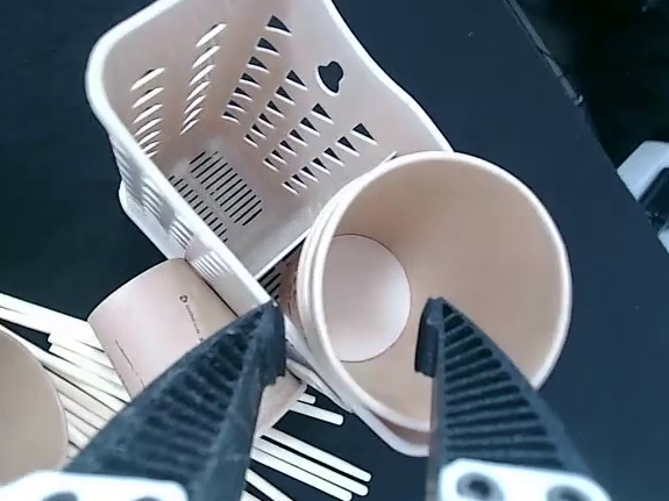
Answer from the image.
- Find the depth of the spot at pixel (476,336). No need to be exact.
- Approximately 12 cm.
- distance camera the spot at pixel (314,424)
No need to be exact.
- Approximately 31 cm.
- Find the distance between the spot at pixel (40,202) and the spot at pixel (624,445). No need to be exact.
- Approximately 41 cm.
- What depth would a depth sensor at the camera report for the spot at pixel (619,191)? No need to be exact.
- Approximately 40 cm.
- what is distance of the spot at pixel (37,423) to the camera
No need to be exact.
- Approximately 26 cm.
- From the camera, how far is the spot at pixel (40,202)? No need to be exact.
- Approximately 27 cm.
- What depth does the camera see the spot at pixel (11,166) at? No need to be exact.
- Approximately 26 cm.
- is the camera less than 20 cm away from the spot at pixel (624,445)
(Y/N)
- N.
